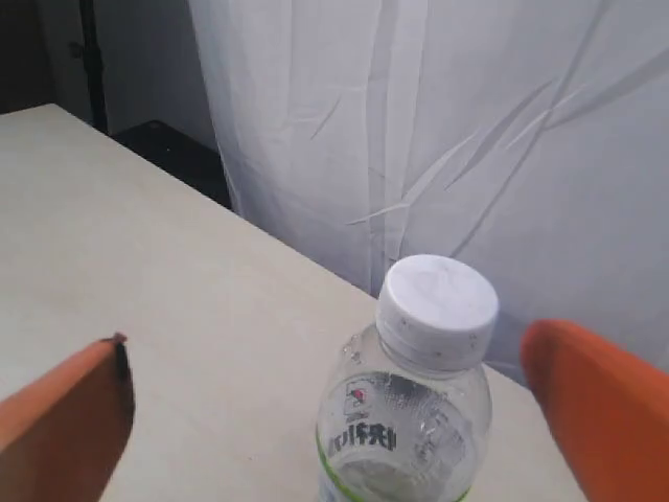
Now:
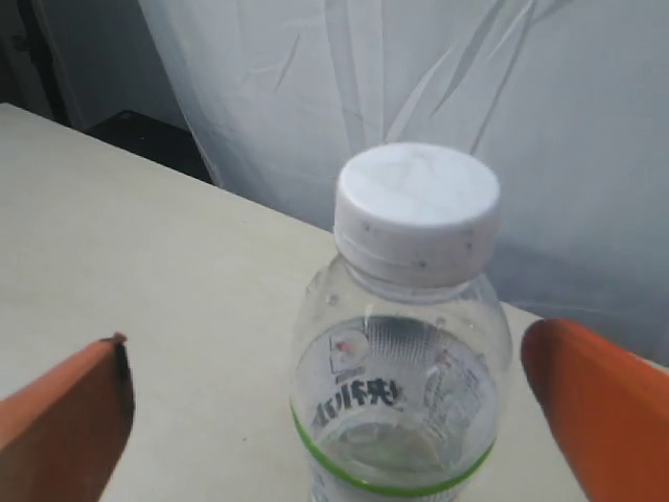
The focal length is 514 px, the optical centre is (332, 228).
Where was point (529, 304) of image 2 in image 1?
[510, 367]
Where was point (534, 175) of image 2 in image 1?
[530, 255]
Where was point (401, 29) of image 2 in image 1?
[432, 112]
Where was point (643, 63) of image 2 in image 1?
[635, 180]
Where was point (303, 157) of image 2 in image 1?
[325, 201]
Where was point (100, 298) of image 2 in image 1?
[129, 307]
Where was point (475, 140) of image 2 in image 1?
[482, 216]
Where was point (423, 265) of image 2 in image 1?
[439, 354]
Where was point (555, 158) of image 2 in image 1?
[550, 244]
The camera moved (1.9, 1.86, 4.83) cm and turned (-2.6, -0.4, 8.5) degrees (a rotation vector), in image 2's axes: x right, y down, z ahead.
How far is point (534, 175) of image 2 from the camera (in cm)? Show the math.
In image 1: (530, 255)
Lens distortion: small
Without the rotation = (530, 255) rotated by (2.6, 0.4, -8.5) degrees = (534, 202)
Disparity in y = 202 - 175 = 27 px
Pixels from centre = 202 - 228 = -26 px
Depth = (focal length × move down - pixels from centre × move ahead) / disparity = (514 × 1.86 - (-26) × 4.83) / 27 = (956.04 - (-125.58)) / 27 = 1081.62 / 27 = 40.1 cm
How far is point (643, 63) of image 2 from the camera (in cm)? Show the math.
In image 1: (635, 180)
Lens distortion: small
Without the rotation = (635, 180) rotated by (2.6, 0.4, -8.5) degrees = (630, 111)
Disparity in y = 111 - 63 = 48 px
Pixels from centre = 111 - 228 = -117 px
Depth = (focal length × move down - pixels from centre × move ahead) / disparity = (514 × 1.86 - (-117) × 4.83) / 48 = (956.04 - (-565.11)) / 48 = 1521.15 / 48 = 31.7 cm
